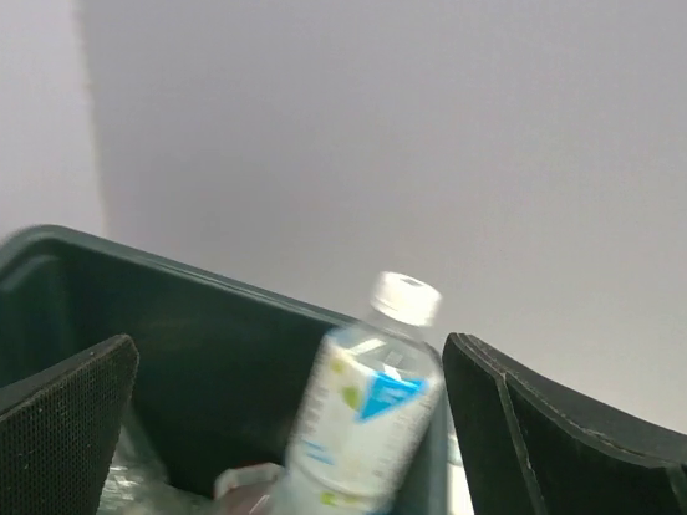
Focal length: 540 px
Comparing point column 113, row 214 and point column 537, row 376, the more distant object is point column 113, row 214.
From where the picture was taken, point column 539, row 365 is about 57.6 centimeters away.
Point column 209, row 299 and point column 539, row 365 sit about 39.5 centimeters from each other.
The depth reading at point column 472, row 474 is 13.1 centimeters.
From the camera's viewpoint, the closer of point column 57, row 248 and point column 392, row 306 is point column 392, row 306.
